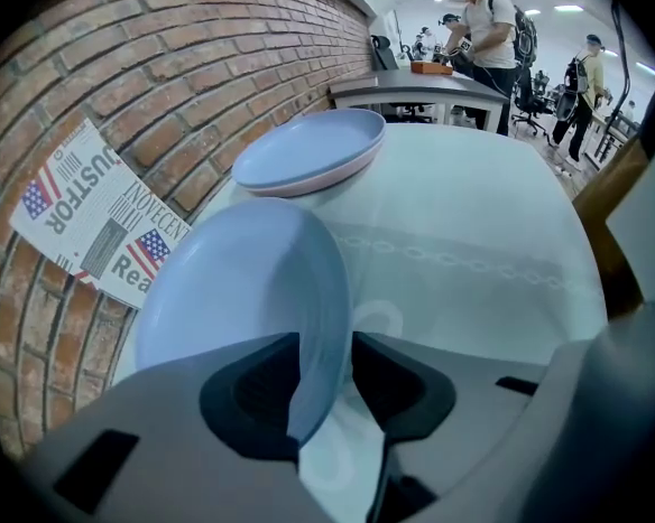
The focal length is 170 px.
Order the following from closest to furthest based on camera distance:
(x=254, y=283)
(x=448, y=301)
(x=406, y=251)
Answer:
(x=448, y=301), (x=406, y=251), (x=254, y=283)

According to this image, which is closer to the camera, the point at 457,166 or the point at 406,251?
the point at 406,251

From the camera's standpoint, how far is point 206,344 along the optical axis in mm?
156

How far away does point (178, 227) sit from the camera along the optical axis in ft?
0.82

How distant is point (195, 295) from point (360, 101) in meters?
1.02

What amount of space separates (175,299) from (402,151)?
40.5cm

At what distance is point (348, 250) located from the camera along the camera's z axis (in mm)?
167

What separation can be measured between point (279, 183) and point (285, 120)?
50.6 cm

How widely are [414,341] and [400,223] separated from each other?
0.11 metres

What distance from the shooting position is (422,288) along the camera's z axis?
13.0cm

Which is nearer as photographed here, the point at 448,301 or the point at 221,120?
the point at 448,301

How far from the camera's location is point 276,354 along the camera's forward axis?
0.233ft

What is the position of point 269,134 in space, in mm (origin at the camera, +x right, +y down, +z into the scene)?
(-128, -281, 311)

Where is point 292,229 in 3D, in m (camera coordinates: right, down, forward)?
(-0.036, -0.033, 0.170)

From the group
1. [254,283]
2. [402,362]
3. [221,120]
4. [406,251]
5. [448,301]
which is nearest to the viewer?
[402,362]

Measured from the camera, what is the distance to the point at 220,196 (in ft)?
1.07

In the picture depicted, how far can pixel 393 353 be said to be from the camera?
7.1 cm

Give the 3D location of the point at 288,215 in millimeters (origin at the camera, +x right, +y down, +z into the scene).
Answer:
(-40, -48, 169)

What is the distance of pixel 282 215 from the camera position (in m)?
0.17

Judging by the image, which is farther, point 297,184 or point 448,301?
point 297,184

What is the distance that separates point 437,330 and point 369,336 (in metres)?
0.07

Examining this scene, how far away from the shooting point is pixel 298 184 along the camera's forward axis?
0.623ft

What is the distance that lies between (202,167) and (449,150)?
0.49 meters
